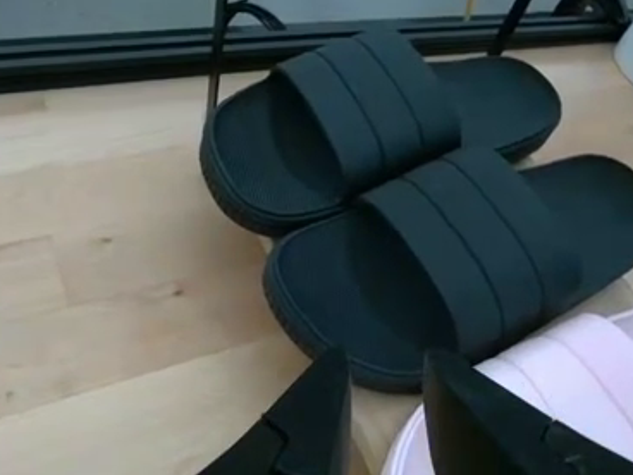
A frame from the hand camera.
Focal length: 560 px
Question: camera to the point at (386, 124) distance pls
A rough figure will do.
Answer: About 27 centimetres

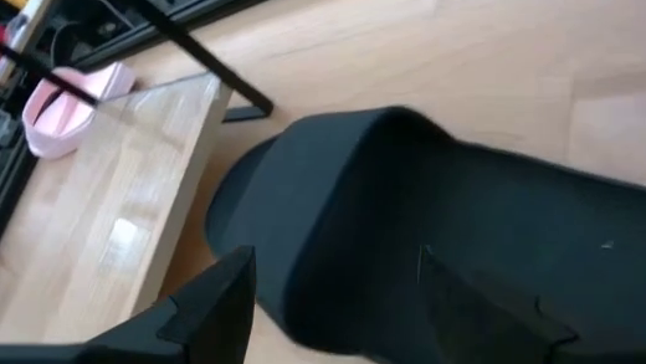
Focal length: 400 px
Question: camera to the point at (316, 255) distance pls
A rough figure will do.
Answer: About 14 centimetres

